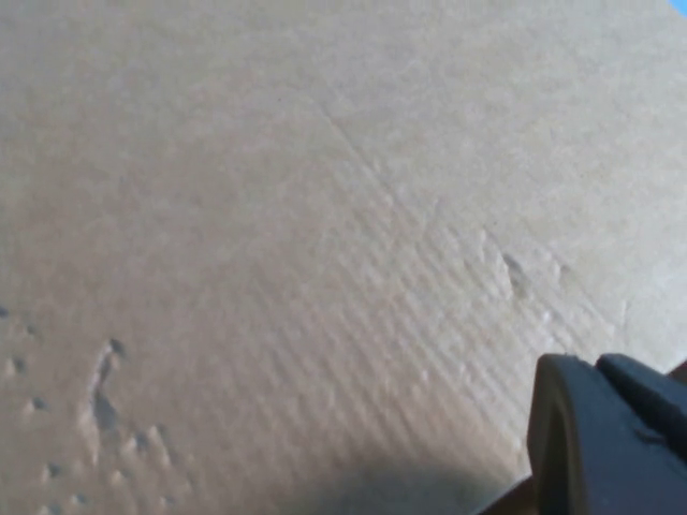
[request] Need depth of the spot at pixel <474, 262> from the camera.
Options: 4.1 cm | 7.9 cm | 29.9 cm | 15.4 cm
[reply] 15.4 cm
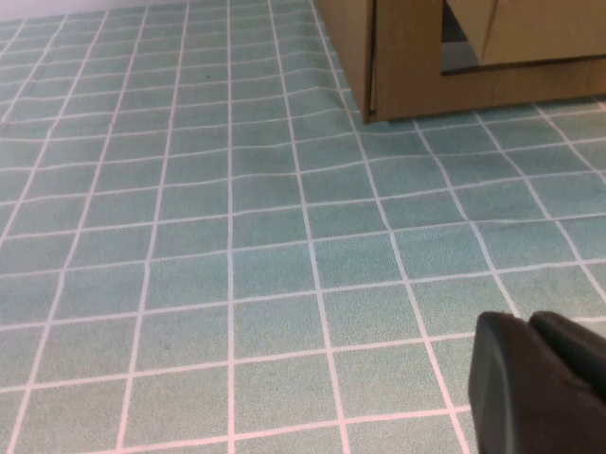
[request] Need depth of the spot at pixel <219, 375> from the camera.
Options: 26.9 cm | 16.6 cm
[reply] 26.9 cm
